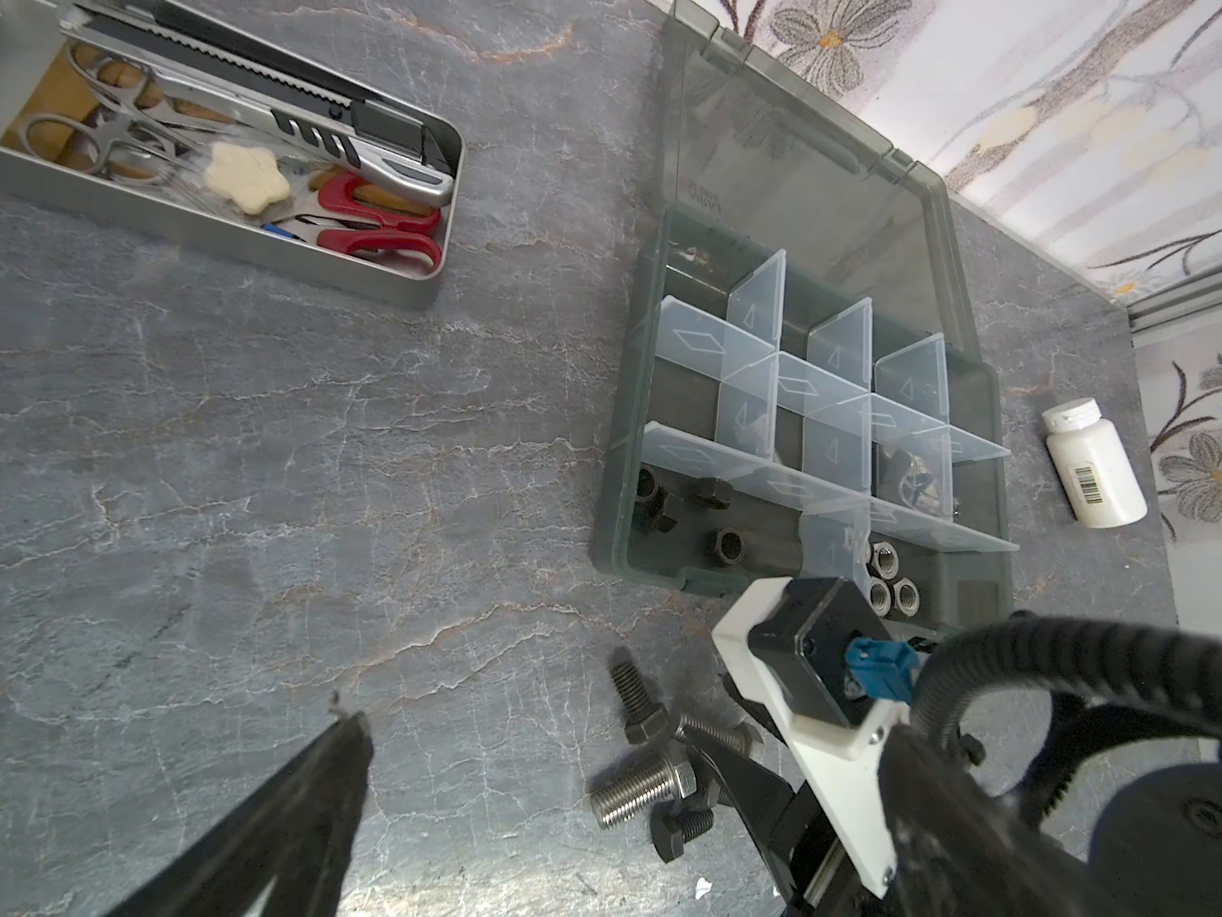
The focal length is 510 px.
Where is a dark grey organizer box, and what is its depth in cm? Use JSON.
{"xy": [776, 173], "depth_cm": 39.3}
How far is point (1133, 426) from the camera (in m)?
0.579
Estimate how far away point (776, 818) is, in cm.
19.4
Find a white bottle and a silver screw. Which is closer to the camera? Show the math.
White bottle: pixel (1087, 450), depth ≈ 45.5 cm
Silver screw: pixel (659, 781), depth ≈ 24.7 cm
Depths: 24.7 < 45.5
Answer: silver screw
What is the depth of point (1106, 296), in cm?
61.4
